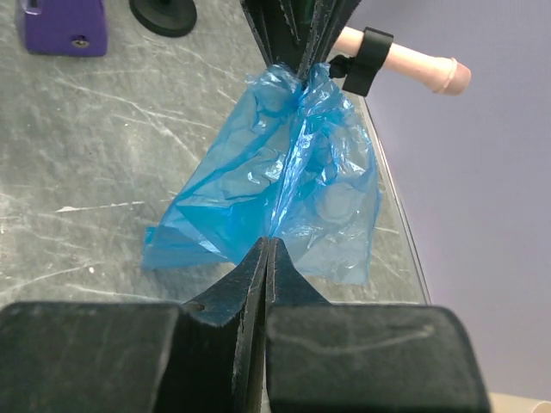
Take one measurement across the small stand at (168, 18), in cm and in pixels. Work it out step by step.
True size ~ 10.3 cm
Edges: (137, 18), (196, 18)
Size in pixels = 196 - 137 = 59 px
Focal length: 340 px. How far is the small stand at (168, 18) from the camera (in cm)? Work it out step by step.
Depth = focal length * true size / size in pixels = 340 * 10.3 / 59 = 59.4 cm
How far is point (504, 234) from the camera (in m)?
0.574
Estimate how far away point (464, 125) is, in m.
0.617
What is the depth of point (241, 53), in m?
0.656
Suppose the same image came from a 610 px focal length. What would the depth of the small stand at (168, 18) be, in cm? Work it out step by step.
Depth = focal length * true size / size in pixels = 610 * 10.3 / 59 = 106.5 cm
